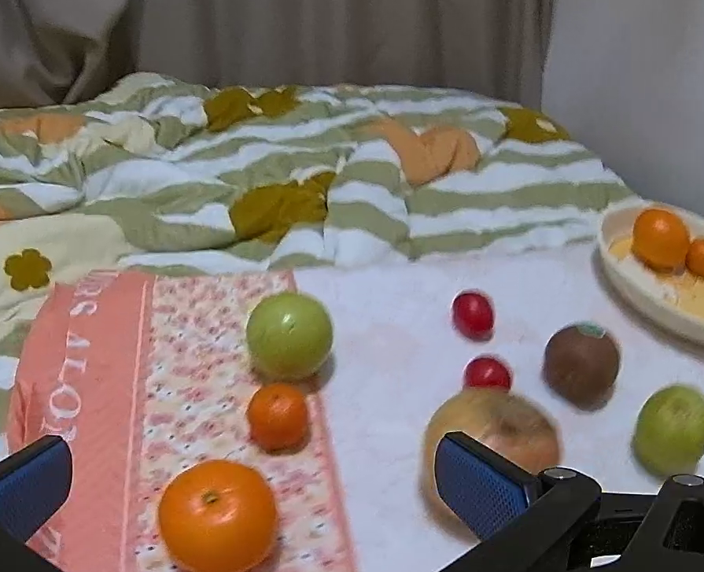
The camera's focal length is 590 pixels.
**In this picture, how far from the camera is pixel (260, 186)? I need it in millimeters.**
Pixel (260, 186) sits about 982 mm away.

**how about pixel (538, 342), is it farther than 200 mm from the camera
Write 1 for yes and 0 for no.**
1

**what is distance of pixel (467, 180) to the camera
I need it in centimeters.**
The camera is 104.6 cm from pixel (467, 180).

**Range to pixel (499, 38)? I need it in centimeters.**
Roughly 156.5 cm from the viewpoint.

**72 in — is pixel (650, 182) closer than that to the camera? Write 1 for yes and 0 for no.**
1

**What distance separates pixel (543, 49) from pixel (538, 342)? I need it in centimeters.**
About 132.7 cm apart.

